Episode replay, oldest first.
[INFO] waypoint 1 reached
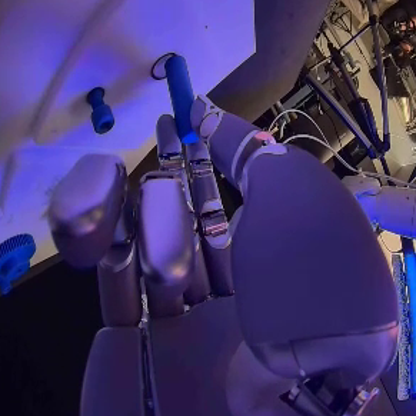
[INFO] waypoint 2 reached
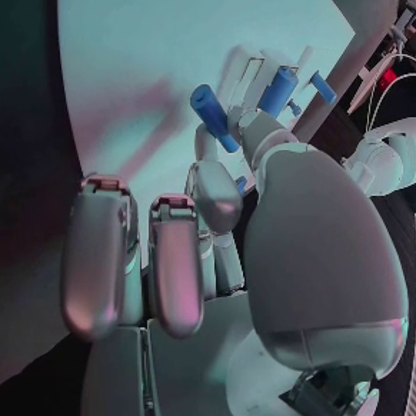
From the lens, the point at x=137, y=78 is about 93 mm away.
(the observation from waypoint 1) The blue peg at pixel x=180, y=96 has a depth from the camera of 118 mm.
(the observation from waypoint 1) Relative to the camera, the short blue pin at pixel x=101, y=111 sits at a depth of 100 mm.
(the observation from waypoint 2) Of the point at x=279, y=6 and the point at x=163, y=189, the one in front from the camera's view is the point at x=279, y=6.
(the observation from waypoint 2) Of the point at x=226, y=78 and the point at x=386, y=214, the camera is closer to the point at x=226, y=78.
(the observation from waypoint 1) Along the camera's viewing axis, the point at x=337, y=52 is 454 mm out.
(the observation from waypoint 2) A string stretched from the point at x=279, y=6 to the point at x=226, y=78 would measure 62 mm.
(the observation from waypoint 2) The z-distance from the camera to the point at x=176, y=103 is 127 mm.
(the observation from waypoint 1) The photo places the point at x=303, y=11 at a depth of 169 mm.
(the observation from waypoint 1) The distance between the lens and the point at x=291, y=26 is 189 mm.
